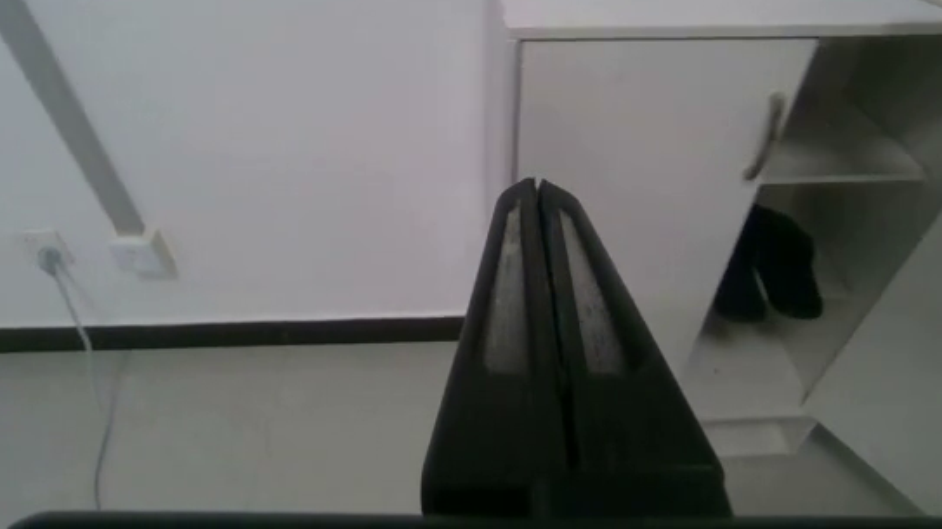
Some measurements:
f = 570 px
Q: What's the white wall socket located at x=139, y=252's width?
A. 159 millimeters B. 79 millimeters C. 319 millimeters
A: B
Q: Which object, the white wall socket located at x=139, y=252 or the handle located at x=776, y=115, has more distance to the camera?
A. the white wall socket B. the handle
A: A
